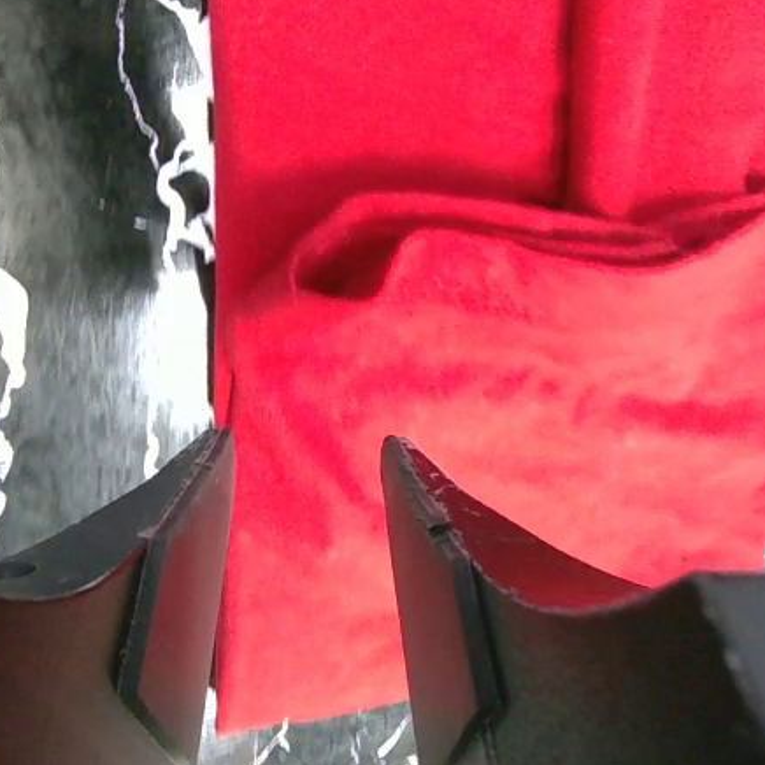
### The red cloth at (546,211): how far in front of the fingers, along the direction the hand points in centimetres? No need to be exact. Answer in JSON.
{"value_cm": 6}

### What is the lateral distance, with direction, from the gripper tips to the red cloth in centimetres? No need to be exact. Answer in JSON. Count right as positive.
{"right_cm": 6}

